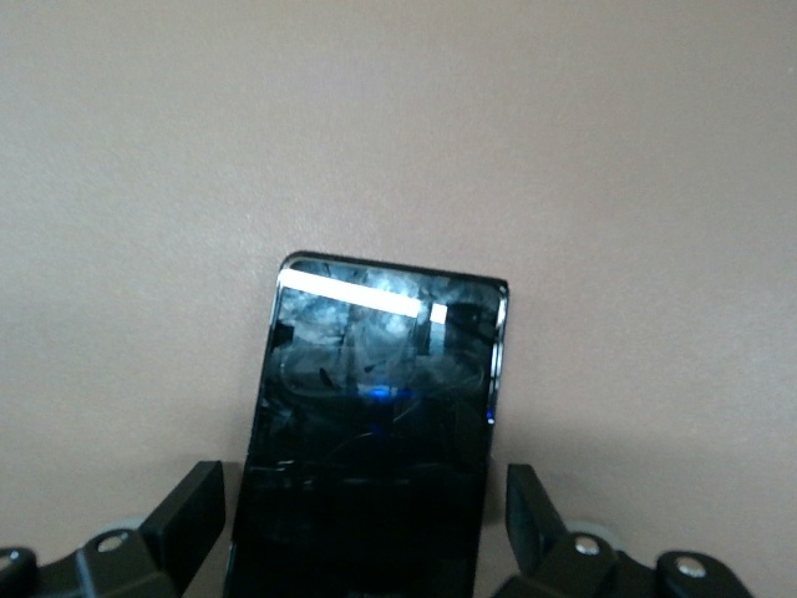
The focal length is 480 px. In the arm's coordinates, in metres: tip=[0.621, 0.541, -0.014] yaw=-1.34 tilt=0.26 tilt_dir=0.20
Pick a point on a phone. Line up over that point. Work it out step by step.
Phone: pixel (361, 501)
Going straight down, the gripper lands at: (369, 476)
Gap right in the picture: about -0.002 m
Gap up in the picture: about -0.004 m
Picture right, in the arm's axes = (cos(yaw), sin(yaw)) = (cos(-1.34), sin(-1.34)) = (0.229, -0.973)
Picture up, in the arm's axes = (-sin(yaw), cos(yaw)) = (0.973, 0.229)
Move = gap right * picture right + gap up * picture up = -0.002 * (0.229, -0.973) + (-0.004) * (0.973, 0.229) = (-0.004, 0.001) m
Target = tip + move = (0.621, 0.541) + (-0.004, 0.001) = (0.617, 0.542) m
Distance to move = sqrt((-0.004)^2 + 0.001^2) = 0.004 m
Lined up before the move (within 0.02 m)? 0.004 < 0.02, so yes
